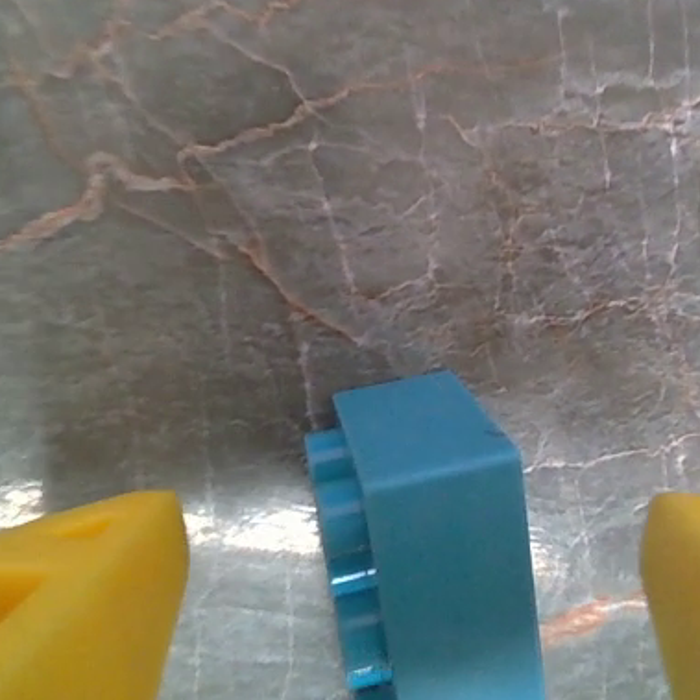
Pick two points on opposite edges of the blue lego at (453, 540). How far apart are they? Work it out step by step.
Physical span ≈ 2.5 cm
Endpoints: (325, 556), (527, 531)
Span in pixels = √((527 − 325)² + (556 − 531)²) = 204 px
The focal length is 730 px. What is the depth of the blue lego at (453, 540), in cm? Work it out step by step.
Distance from the camera = focal length × physical span ÷ span in pixels = 730 × 2.5 ÷ 204 = 8.9 cm
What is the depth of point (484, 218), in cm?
11.3
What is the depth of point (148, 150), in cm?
10.1
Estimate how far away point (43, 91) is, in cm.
9.7
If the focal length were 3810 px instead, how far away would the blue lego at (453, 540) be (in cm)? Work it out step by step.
Distance from the camera = focal length × physical span ÷ span in pixels = 3810 × 2.5 ÷ 204 = 46.7 cm
